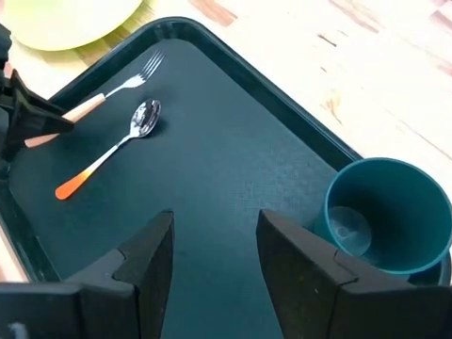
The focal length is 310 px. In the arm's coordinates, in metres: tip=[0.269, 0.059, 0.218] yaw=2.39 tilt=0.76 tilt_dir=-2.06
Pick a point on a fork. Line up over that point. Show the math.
Fork: at (73, 116)
Spot straight below the gripper: (251, 267)
Gap right in the image ≈ -0.192 m
Gap up in the image ≈ 0.171 m
Image right, in the arm's axes = (cos(yaw), sin(yaw)) = (cos(2.39), sin(2.39)) = (-0.731, 0.683)
Image up, in the arm's axes = (-sin(yaw), cos(yaw)) = (-0.683, -0.731)
Move = gap right × image right + gap up × image up = -0.192 × (-0.731, 0.683) + 0.171 × (-0.683, -0.731) = (0.024, -0.256) m
Goal = tip + move = (0.269, 0.059) + (0.024, -0.256) = (0.293, -0.197) m
Distance to move = √(0.024² + (-0.256)²) = 0.257 m
Lined up already (within 0.02 m)? 0.257 ≥ 0.02, so no
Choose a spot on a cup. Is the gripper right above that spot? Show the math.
Cup: at (385, 217)
Spot straight below the gripper: (251, 267)
Gap right in the image ≈ 0.128 m
Gap up in the image ≈ 0.040 m
Image right, in the arm's axes = (cos(yaw), sin(yaw)) = (cos(2.39), sin(2.39)) = (-0.731, 0.683)
Image up, in the arm's axes = (-sin(yaw), cos(yaw)) = (-0.683, -0.731)
Move = gap right × image right + gap up × image up = 0.128 × (-0.731, 0.683) + 0.040 × (-0.683, -0.731) = (-0.121, 0.058) m
Goal = tip + move = (0.269, 0.059) + (-0.121, 0.058) = (0.148, 0.117) m
Distance to move = √((-0.121)² + 0.058²) = 0.134 m
Lined up (within 0.02 m)? 0.134 ≥ 0.02, so no
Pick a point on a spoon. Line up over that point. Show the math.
Spoon: at (144, 118)
Spot straight below the gripper: (251, 267)
Gap right in the image ≈ -0.121 m
Gap up in the image ≈ 0.185 m
Image right, in the arm's axes = (cos(yaw), sin(yaw)) = (cos(2.39), sin(2.39)) = (-0.731, 0.683)
Image up, in the arm's axes = (-sin(yaw), cos(yaw)) = (-0.683, -0.731)
Move = gap right × image right + gap up × image up = -0.121 × (-0.731, 0.683) + 0.185 × (-0.683, -0.731) = (-0.038, -0.218) m
Goal = tip + move = (0.269, 0.059) + (-0.038, -0.218) = (0.231, -0.159) m
Distance to move = √((-0.038)² + (-0.218)²) = 0.221 m
Lined up already (within 0.02 m)? 0.221 ≥ 0.02, so no
